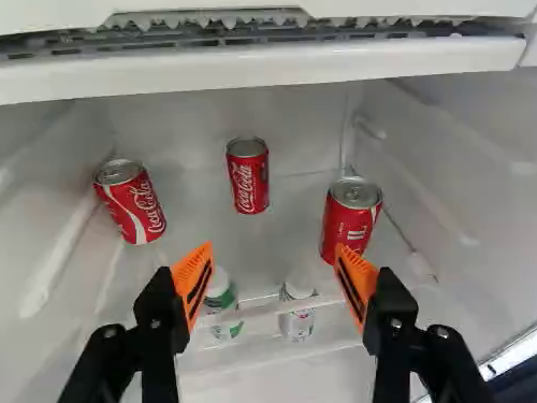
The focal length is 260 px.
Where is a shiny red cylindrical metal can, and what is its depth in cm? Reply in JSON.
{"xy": [248, 174], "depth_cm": 34.2}
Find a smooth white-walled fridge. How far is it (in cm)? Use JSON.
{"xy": [479, 131], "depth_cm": 22.6}
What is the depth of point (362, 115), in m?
0.418
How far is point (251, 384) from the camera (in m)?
0.544
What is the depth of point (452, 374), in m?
0.097
